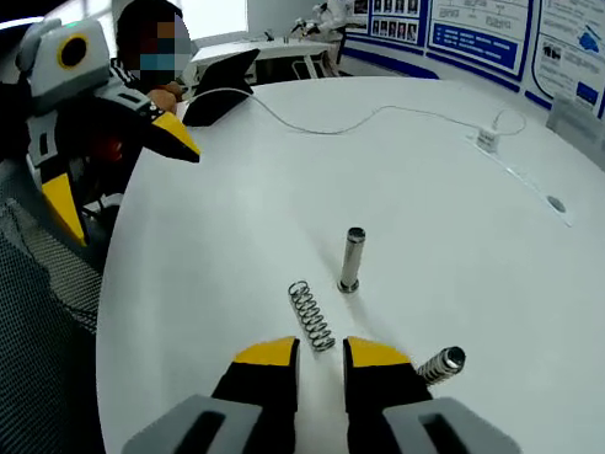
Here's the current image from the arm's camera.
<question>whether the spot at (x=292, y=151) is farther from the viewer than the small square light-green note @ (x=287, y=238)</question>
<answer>Can't see any small square light-green note.</answer>
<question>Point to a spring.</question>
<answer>(x=311, y=315)</answer>
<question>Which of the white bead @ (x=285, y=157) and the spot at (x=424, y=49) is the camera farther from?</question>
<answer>Not visible.</answer>
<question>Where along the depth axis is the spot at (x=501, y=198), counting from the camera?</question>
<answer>26.8 centimeters.</answer>
